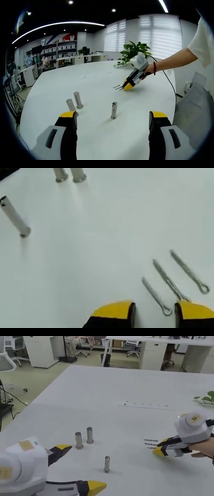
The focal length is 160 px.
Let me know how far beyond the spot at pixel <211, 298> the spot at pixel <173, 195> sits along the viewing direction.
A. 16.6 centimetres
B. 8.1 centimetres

B

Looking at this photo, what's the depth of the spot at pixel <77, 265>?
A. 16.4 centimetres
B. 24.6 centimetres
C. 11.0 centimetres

A

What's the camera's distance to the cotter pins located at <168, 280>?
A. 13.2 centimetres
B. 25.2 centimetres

A

